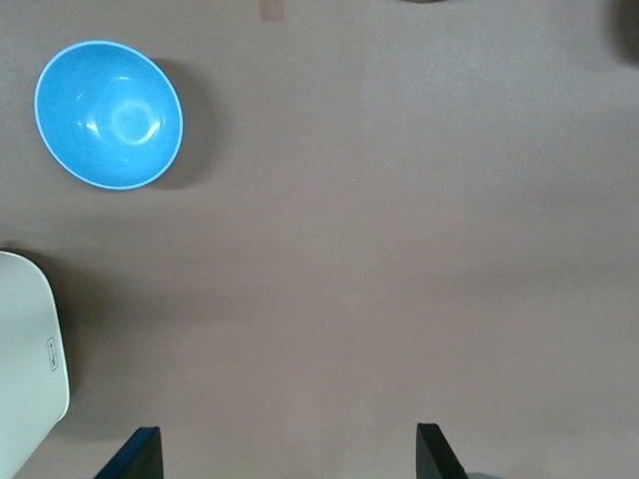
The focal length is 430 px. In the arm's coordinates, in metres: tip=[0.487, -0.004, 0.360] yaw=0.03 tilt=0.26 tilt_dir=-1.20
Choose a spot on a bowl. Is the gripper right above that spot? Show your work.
Bowl: at (107, 104)
Spot straight below the gripper: (281, 224)
Error right in the image ~ -0.177 m
Error up in the image ~ 0.135 m
Image right, in the arm's axes = (cos(yaw), sin(yaw)) = (cos(0.03), sin(0.03)) = (1.000, 0.030)
Image up, in the arm's axes = (-sin(yaw), cos(yaw)) = (-0.030, 1.000)
Move = error right * image right + error up * image up = -0.177 * (1.000, 0.030) + 0.135 * (-0.030, 1.000) = (-0.181, 0.130) m
Goal = tip + move = (0.487, -0.004) + (-0.181, 0.130) = (0.306, 0.126) m
Distance to move = sqrt((-0.181)**2 + 0.130**2) = 0.223 m
Lined up (within 0.02 m)? 0.223 >= 0.02, so no
